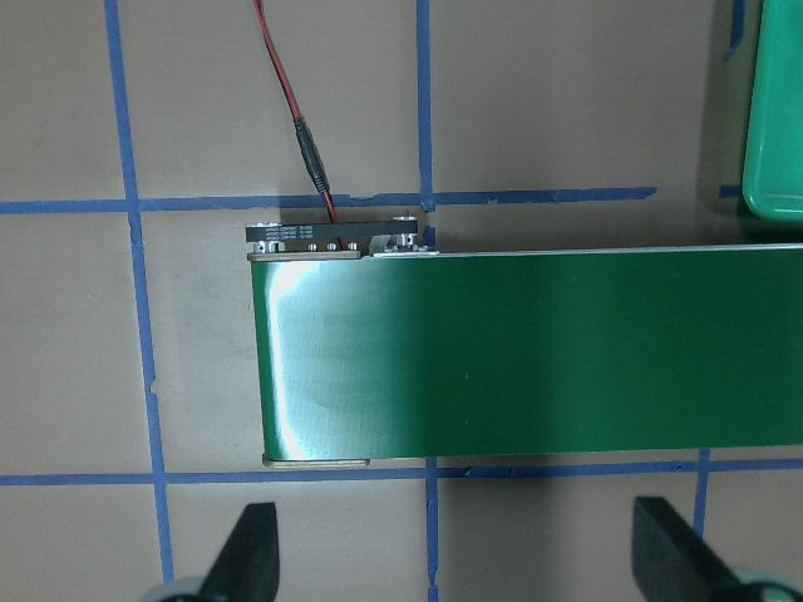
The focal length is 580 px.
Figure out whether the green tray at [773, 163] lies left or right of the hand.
right
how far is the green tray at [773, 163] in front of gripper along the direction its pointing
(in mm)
roughly 319 millimeters
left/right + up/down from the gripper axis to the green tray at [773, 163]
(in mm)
283 millimeters to the right; 137 millimeters up
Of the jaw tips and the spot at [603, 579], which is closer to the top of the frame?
the jaw tips
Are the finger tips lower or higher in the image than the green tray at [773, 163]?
lower
